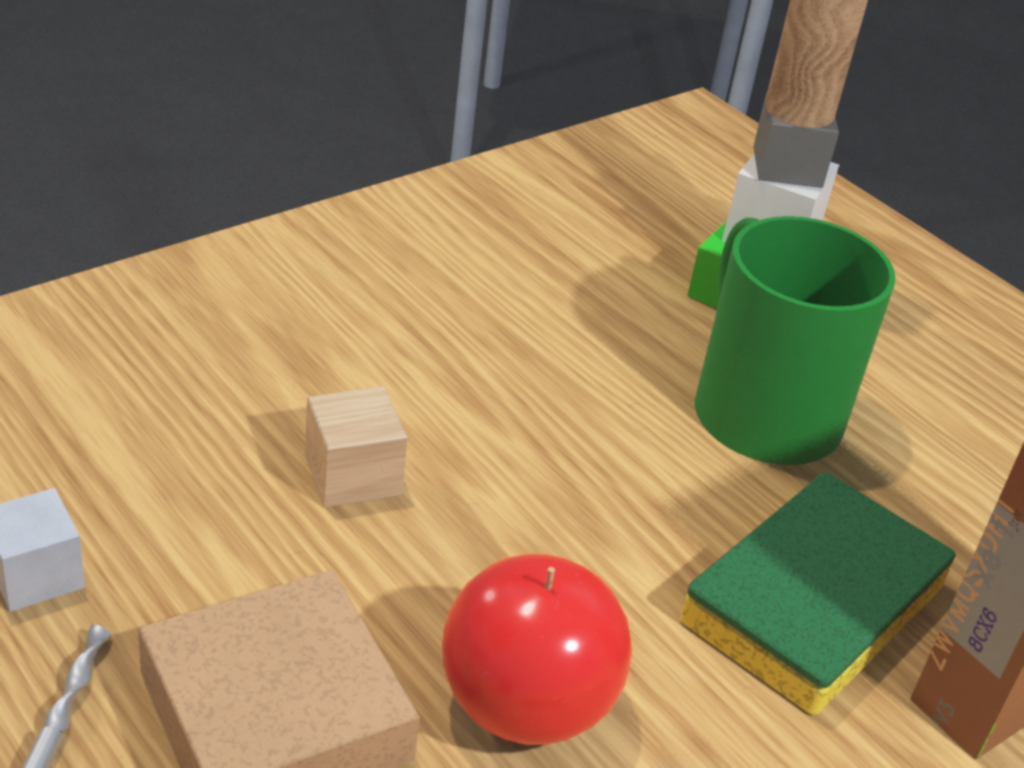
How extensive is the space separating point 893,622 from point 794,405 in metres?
0.124

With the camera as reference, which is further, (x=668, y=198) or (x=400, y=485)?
(x=668, y=198)

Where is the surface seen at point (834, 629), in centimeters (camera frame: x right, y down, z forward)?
(13.8, 10.5, 63.7)

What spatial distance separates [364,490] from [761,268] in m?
0.237

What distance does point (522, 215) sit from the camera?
908mm

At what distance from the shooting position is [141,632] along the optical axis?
58.8cm

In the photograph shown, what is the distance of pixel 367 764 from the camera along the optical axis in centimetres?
57.4

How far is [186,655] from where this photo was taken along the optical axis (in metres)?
0.581

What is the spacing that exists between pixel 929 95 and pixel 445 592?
2264 mm

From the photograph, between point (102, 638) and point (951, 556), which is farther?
point (951, 556)

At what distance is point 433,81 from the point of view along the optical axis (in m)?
2.519

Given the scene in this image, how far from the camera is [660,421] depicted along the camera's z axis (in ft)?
2.526

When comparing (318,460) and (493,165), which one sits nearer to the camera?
(318,460)

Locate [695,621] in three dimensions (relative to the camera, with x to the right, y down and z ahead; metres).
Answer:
(0.081, 0.104, 0.653)

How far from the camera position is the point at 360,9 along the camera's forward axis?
8.854 feet

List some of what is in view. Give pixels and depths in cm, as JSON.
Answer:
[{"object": "box", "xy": [278, 683], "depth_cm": 57.6}, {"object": "cube", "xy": [38, 550], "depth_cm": 61.1}]

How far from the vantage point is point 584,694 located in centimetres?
56.4

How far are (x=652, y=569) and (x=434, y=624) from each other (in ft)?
0.355
